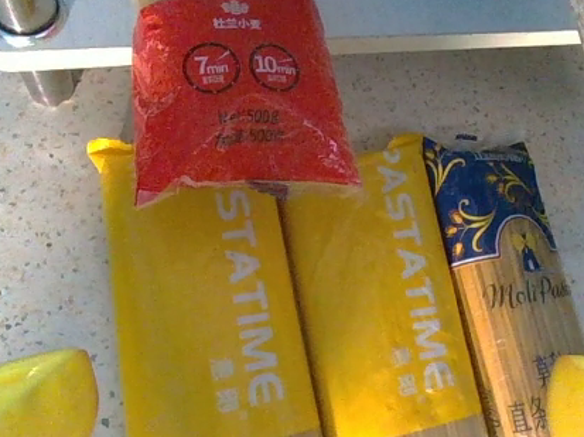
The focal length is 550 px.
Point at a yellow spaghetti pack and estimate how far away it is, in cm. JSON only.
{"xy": [392, 369], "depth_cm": 25.8}
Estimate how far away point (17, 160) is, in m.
0.27
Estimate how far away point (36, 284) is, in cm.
25.4
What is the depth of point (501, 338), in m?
0.27
